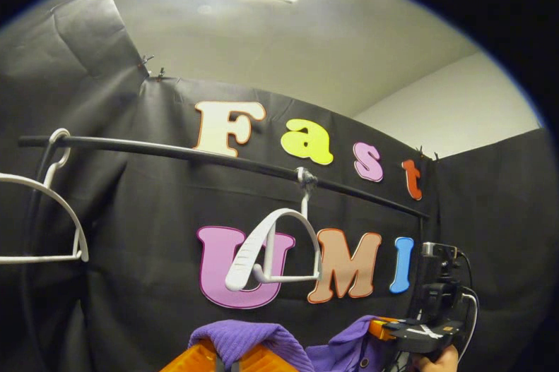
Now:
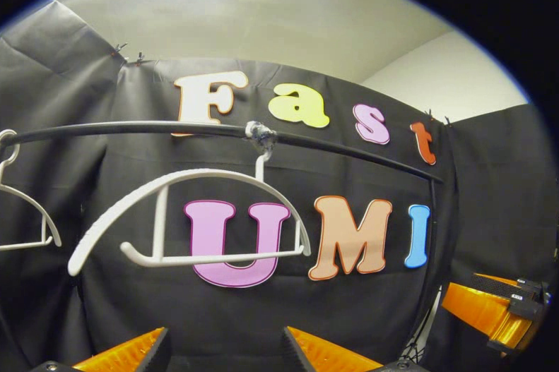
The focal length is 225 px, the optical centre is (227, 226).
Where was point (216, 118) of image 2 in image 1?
[233, 148]
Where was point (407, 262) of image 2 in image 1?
[392, 288]
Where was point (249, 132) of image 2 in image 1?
[300, 177]
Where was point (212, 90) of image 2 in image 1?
[231, 118]
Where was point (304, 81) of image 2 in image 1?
[313, 117]
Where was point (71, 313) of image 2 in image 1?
[73, 328]
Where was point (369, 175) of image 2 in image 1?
[364, 210]
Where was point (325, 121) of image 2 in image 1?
[329, 158]
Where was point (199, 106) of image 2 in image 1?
[218, 134]
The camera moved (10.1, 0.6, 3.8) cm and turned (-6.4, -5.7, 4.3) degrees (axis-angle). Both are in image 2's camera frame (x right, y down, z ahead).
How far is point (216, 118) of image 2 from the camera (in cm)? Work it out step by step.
Match in image 1: (233, 148)
Lens distortion: too large to triangulate
Estimated depth ≈ 63.9 cm
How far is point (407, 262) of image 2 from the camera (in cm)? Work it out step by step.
Match in image 1: (392, 288)
Lens distortion: too large to triangulate
Estimated depth ≈ 63.2 cm
